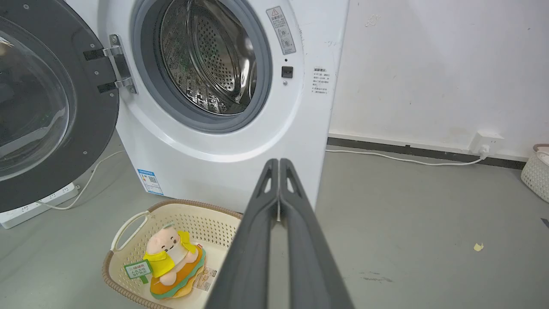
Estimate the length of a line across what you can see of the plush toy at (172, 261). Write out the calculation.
True size ≈ 12.7 cm
Opposite edges: (150, 266), (205, 254)
Size in pixels = sqrt((205 - 150)^2 + (266 - 254)^2) = 56 px
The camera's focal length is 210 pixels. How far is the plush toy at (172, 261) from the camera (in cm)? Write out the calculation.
Distance = focal length * true size / size in pixels = 210 * 12.7 / 56 = 47.6 cm
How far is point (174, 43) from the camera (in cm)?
57.9
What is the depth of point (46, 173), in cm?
44.3
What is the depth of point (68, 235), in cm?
65.1
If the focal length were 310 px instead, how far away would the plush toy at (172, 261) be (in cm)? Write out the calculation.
Distance = focal length * true size / size in pixels = 310 * 12.7 / 56 = 70.3 cm
